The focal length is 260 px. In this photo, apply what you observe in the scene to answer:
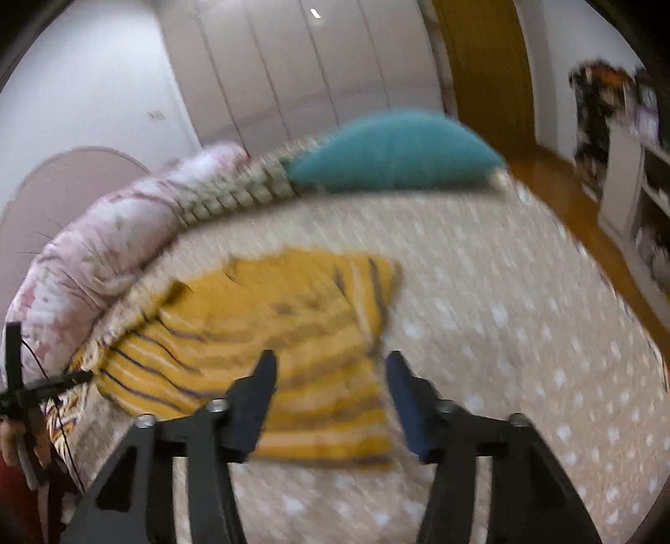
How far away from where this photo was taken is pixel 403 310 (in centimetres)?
26.0

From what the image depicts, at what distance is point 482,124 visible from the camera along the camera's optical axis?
2.01 meters

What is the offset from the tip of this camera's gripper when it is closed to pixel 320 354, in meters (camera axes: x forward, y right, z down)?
(0.093, -0.011, 0.022)

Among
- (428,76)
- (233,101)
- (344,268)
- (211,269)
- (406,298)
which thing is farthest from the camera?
(233,101)

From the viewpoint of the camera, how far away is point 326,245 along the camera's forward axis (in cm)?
39.8

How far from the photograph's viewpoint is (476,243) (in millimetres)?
307

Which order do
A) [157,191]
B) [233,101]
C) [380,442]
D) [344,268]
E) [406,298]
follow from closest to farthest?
1. [380,442]
2. [406,298]
3. [344,268]
4. [157,191]
5. [233,101]

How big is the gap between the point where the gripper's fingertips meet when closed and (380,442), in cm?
6.5

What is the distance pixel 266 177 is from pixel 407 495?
2.011 feet

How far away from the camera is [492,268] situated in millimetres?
266

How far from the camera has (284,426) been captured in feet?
0.53

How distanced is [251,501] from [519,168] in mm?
2787

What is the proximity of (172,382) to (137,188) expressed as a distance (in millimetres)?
670

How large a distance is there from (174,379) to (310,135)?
2.21m

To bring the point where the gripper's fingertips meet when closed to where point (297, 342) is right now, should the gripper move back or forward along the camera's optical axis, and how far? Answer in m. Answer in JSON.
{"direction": "forward", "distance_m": 0.113}

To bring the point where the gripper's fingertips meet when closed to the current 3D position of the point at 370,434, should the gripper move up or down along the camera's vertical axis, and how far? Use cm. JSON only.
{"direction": "down", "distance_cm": 5.7}

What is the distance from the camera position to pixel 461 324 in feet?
0.74

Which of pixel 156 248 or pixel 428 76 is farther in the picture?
pixel 428 76

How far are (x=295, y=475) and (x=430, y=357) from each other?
153 mm

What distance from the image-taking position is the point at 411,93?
1559 mm

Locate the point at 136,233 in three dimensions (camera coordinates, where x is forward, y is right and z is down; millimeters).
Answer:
(554, -543, -151)

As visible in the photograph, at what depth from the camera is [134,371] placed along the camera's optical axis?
0.910 ft

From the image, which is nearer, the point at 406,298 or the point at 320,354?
the point at 320,354

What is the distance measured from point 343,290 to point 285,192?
38.0 centimetres

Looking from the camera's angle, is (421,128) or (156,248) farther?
(156,248)

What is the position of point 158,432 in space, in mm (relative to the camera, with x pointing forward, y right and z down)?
(58, -54, 45)

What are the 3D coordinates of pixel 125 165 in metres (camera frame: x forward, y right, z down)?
(1.188, -1.409, -0.842)
